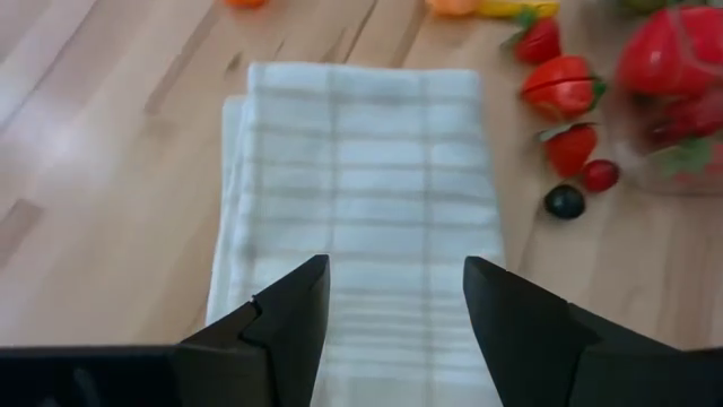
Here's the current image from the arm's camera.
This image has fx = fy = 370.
Poking the dark berry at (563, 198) so it moves away from the image's vertical centre line: right or left side? Answer in JSON.
Answer:
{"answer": "left"}
Using clock directions with 12 straight ahead, is the dark berry nearer 9 o'clock or 3 o'clock for someone behind the camera facing the same way? Answer in JSON.
Answer:
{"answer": "3 o'clock"}
